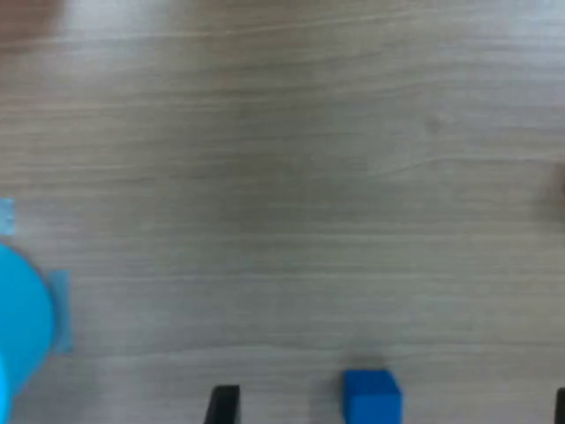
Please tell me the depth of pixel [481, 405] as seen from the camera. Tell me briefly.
The distance from the camera to pixel [481, 405] is 29.6 cm.

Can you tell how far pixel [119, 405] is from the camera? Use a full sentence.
The estimated depth of pixel [119, 405] from the camera is 28.5 cm.

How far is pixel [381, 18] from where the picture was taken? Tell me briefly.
The depth of pixel [381, 18] is 25.3 cm.

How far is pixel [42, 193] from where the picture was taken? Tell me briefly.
The z-distance from the camera to pixel [42, 193] is 26.1 cm.

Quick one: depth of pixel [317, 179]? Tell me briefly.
The photo places pixel [317, 179] at a depth of 26.6 cm.

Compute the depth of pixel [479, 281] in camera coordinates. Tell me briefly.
Pixel [479, 281] lies at roughly 28.1 cm from the camera.

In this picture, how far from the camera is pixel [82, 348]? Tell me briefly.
Measured from the camera, pixel [82, 348] is 27.8 cm away.

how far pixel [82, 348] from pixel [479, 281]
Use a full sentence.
Pixel [479, 281] lies at a distance from pixel [82, 348] of about 20.7 cm.

